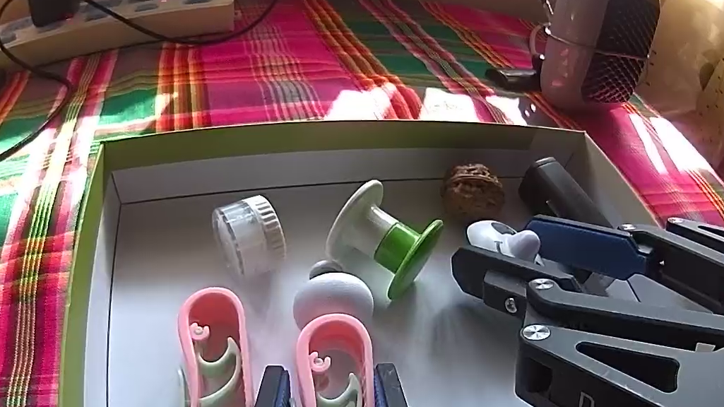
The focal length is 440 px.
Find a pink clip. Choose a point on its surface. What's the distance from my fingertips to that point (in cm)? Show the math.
Where the fingertips would meet: pixel (326, 380), depth ≈ 13.1 cm
Pink clip: pixel (212, 318), depth ≈ 13.3 cm
Forward = object depth - fingertip depth = 13.3 - 13.1 = 0.2 cm
Right of the fingertips ≈ -3.6 cm
Down from the fingertips ≈ -1.9 cm
Total distance = sqrt(forward^2 + right^2 + down^2) = sqrt(0.2^2 + (-3.6)^2 + (-1.9)^2) = 4.1 cm
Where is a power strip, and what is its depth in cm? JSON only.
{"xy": [200, 8], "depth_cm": 28.2}
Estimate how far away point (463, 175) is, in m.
0.178
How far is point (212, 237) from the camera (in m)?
0.171
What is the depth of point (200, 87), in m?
0.239
